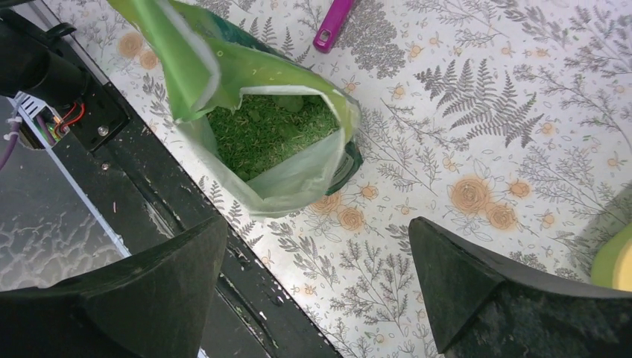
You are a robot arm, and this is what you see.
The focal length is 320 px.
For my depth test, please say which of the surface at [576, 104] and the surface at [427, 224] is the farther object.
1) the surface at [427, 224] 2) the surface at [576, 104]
2
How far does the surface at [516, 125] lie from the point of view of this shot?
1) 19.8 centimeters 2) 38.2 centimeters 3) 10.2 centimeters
2
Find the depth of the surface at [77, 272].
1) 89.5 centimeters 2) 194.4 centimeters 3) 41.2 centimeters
3
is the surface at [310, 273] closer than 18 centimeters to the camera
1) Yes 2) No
2
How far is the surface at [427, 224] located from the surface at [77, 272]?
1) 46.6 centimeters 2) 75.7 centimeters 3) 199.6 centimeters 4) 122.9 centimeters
1
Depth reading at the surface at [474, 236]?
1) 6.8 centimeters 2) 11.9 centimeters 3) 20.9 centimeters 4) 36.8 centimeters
4
